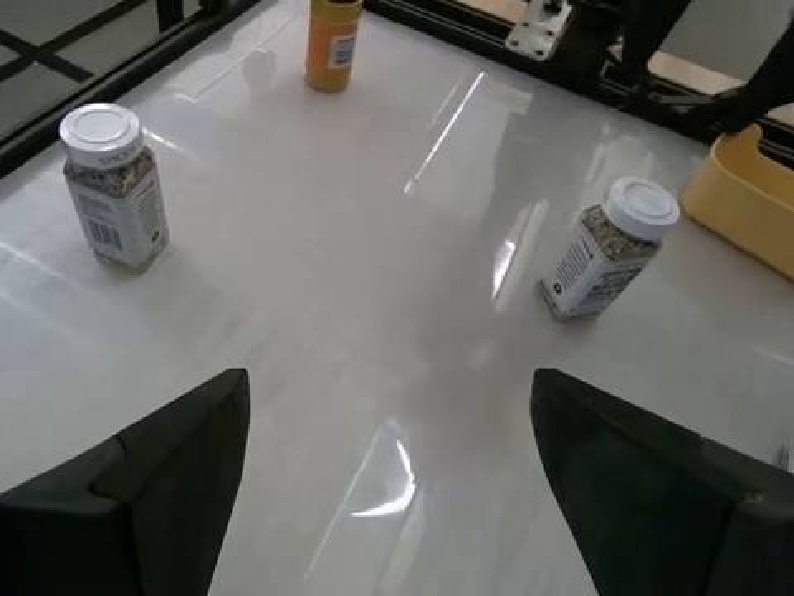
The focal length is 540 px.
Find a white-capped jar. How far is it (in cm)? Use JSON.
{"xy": [110, 166], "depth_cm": 30.6}
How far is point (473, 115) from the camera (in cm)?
55.4
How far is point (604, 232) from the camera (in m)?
0.347
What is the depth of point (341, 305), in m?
0.390
